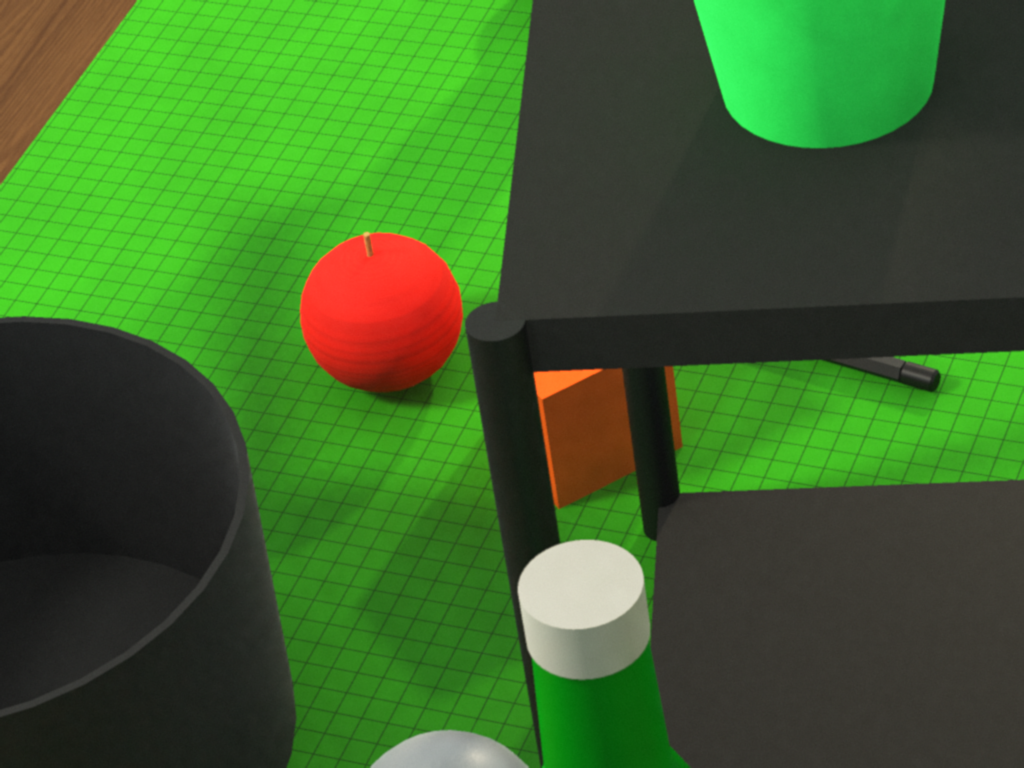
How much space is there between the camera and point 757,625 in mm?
1204

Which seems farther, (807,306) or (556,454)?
(556,454)

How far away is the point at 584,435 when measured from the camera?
4.171ft

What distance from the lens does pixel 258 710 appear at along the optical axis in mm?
1168

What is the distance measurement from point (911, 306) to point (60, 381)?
473mm

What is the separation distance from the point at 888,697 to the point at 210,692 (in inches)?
9.00

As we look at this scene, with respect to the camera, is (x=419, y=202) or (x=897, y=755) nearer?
(x=897, y=755)

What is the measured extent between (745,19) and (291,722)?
42.8 centimetres

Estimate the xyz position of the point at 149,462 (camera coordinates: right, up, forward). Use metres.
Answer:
(-0.130, -0.028, 1.247)

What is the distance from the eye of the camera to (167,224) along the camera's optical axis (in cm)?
144.4

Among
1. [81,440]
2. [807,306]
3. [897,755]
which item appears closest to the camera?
[807,306]

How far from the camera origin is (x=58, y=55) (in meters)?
3.015

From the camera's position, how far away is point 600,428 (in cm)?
127.4

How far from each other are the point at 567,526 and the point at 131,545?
0.161 m

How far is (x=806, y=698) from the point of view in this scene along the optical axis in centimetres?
117.5

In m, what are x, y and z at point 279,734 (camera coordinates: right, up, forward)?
(-0.080, -0.120, 1.193)

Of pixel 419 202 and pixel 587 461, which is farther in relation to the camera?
pixel 419 202

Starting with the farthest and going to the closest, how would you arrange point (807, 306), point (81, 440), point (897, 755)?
point (81, 440) → point (897, 755) → point (807, 306)

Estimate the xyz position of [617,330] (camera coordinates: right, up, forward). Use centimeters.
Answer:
(2.6, 1.3, 85.3)

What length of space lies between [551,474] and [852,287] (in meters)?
0.438

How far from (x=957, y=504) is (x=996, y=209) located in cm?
38.6

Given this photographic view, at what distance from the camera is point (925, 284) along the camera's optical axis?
0.844 m

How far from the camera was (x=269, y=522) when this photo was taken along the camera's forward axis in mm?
1299
